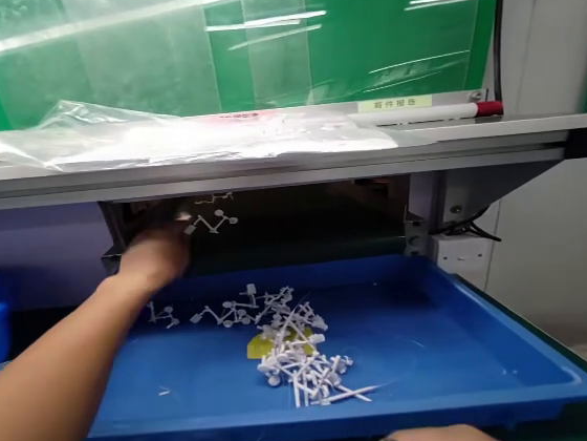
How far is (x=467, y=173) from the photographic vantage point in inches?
22.89

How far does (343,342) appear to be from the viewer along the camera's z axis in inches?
19.76

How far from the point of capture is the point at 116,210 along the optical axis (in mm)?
624

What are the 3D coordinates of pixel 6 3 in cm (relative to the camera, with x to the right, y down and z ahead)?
(-35.9, -35.8, 38.0)

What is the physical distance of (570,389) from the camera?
34.4cm

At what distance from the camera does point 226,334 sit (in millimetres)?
530

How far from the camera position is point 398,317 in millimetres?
581

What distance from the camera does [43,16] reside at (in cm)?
39.7

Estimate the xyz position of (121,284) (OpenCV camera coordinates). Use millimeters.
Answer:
(-171, 83, 314)

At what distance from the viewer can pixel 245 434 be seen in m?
0.314

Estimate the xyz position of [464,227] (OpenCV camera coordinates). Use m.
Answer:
(0.310, 0.018, 0.645)

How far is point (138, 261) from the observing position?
35.8cm
